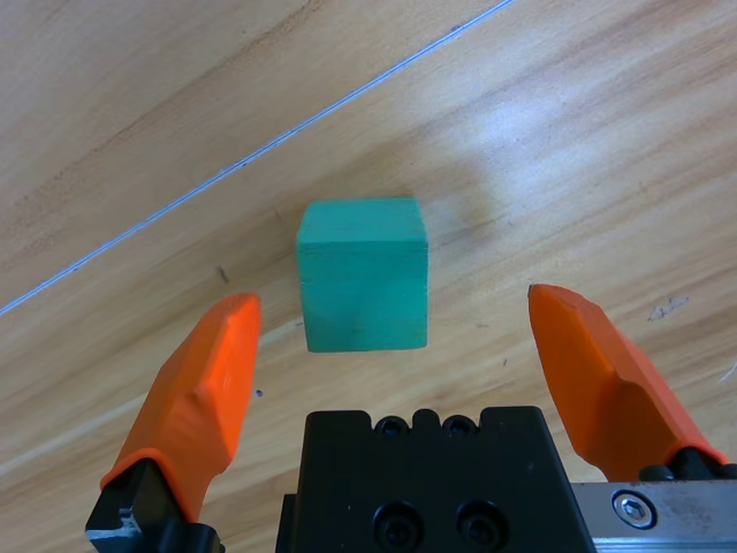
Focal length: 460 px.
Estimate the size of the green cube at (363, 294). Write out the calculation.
Actual size: about 5.4 cm
Edge pixels: (361, 199), (365, 350)
Size in the image = sqrt((365 - 361)^2 + (350 - 199)^2) = 151 px
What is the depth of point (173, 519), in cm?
7.9
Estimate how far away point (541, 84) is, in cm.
15.1
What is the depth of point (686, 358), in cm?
20.5
